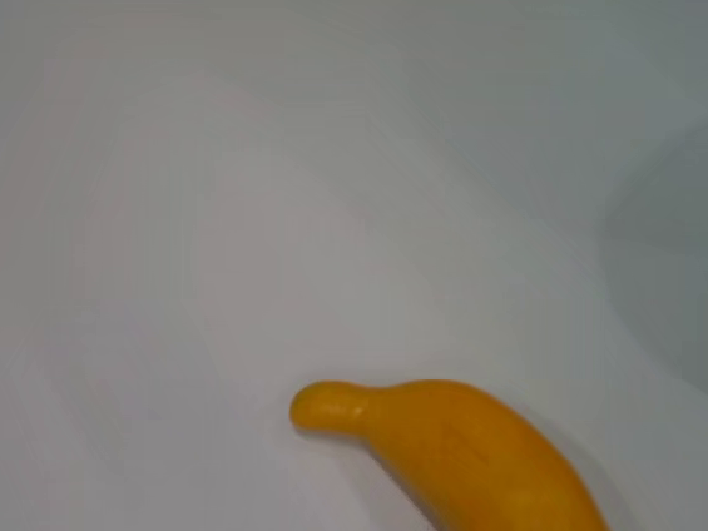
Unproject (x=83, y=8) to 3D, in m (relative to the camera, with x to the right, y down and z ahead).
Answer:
(-0.130, -0.123, 0.372)

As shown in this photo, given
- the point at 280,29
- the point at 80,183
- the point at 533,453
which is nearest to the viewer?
the point at 533,453

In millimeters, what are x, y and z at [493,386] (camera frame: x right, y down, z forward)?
(44, 38, 239)

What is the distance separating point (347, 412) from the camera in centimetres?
22.7

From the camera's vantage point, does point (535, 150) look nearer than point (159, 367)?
No

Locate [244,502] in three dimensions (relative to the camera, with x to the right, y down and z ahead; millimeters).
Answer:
(-32, 70, 226)

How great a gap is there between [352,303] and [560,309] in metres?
0.069

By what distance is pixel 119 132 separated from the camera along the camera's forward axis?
0.322 m

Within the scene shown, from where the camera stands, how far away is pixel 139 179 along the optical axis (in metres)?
0.306

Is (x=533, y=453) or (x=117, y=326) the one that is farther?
(x=117, y=326)

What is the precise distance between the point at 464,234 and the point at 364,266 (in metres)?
0.038

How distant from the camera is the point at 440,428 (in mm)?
207

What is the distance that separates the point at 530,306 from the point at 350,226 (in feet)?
0.236

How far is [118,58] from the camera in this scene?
1.146ft

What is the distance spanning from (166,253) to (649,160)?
181 mm

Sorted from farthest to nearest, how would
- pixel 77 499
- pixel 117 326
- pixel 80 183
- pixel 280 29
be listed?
pixel 280 29 > pixel 80 183 > pixel 117 326 > pixel 77 499

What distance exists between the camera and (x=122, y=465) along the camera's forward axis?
0.237 metres

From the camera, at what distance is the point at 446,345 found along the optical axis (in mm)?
249

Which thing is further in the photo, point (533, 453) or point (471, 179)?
point (471, 179)

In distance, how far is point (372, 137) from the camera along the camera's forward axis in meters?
0.306

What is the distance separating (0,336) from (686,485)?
0.744ft

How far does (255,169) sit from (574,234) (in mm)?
124

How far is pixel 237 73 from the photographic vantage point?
0.336 m
